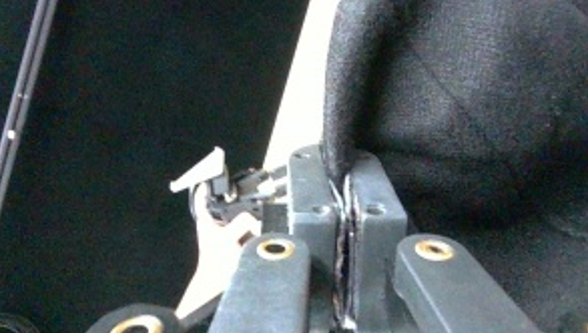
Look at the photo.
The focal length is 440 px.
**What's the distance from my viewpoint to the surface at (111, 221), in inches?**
52 inches

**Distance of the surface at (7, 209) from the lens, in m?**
1.19 metres

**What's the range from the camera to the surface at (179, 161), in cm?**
135 centimetres

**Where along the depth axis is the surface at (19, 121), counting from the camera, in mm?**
1093 millimetres

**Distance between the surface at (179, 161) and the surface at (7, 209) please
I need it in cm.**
48 centimetres

